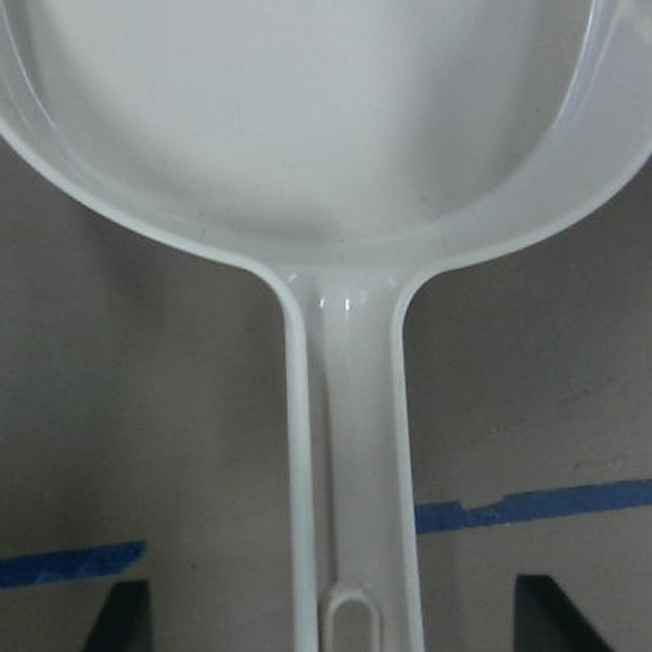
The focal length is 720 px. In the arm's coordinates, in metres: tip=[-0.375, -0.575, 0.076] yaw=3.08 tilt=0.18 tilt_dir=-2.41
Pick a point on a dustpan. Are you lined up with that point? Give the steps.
Dustpan: pixel (316, 114)
Where the gripper would land: (322, 596)
Gap right in the picture ≈ 0.013 m
Gap up in the picture ≈ 0.137 m
Picture right, in the arm's axes = (cos(yaw), sin(yaw)) = (cos(3.08), sin(3.08)) = (-0.998, 0.062)
Picture up, in the arm's axes = (-sin(yaw), cos(yaw)) = (-0.062, -0.998)
Move = gap right · picture right + gap up · picture up = 0.013 · (-0.998, 0.062) + 0.137 · (-0.062, -0.998) = (-0.021, -0.136) m
Goal = tip + move = (-0.375, -0.575) + (-0.021, -0.136) = (-0.396, -0.711) m
Length of the move = √((-0.021)² + (-0.136)²) = 0.138 m
Lined up (within 0.02 m)? 0.138 ≥ 0.02, so no
